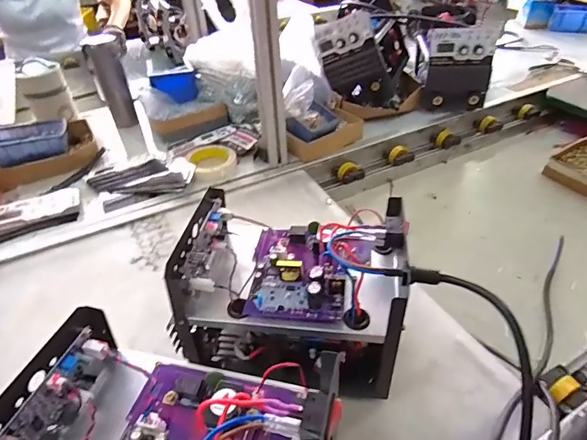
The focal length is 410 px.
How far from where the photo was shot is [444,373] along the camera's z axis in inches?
19.13

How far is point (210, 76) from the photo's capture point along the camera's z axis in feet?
3.192

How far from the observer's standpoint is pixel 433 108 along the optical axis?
105.2 centimetres

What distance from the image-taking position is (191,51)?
102.8 cm

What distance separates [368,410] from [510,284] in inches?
15.25

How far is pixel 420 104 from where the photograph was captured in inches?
41.27

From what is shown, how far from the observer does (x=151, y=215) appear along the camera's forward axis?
763 millimetres

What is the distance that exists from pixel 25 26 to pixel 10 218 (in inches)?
45.50

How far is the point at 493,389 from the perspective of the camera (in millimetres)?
461

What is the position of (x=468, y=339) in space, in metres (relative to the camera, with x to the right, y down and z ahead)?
(0.225, 0.154, 0.520)

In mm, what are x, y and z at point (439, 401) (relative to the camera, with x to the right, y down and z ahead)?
(166, 207, 464)

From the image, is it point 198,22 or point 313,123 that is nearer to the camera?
point 313,123

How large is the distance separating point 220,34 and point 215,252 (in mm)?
722

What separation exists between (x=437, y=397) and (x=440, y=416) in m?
0.023

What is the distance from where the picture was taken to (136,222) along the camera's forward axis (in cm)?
75.1

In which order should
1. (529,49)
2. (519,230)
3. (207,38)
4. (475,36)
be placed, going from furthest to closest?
(529,49) → (207,38) → (475,36) → (519,230)

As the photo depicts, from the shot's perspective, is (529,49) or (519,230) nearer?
(519,230)

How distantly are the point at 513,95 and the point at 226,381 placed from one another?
111.2cm

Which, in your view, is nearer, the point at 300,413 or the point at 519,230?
the point at 300,413

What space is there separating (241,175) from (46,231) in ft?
1.193

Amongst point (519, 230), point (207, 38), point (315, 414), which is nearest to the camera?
point (315, 414)

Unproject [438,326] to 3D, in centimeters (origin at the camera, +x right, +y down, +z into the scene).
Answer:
(19.1, 14.0, 53.5)

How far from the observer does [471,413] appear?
44.9 centimetres
